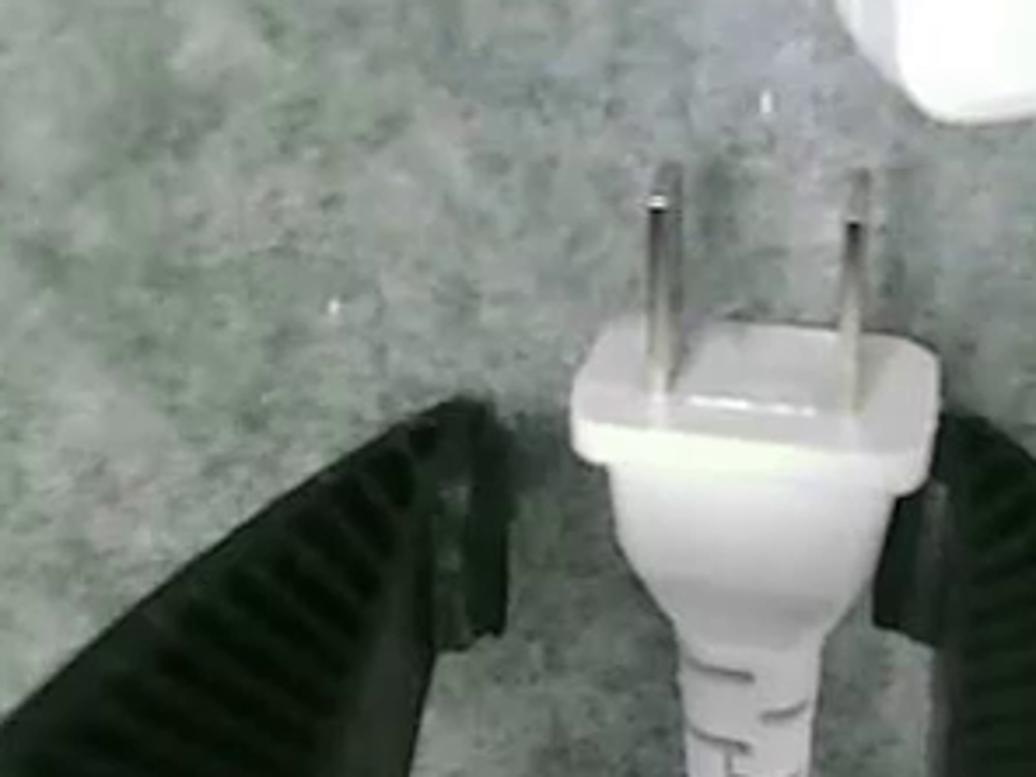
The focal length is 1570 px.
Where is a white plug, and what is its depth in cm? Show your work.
Pixel: (757, 453)
Opposite edges: (572, 407), (883, 526)
Apparent size = sqrt((883 - 572)^2 + (526 - 407)^2) = 333 px
Actual size ≈ 2.4 cm
Distance = focal length * actual size / apparent size = 1570 * 2.4 / 333 = 11.3 cm
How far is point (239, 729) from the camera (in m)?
0.093
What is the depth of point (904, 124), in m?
0.114
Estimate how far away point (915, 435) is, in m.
0.112
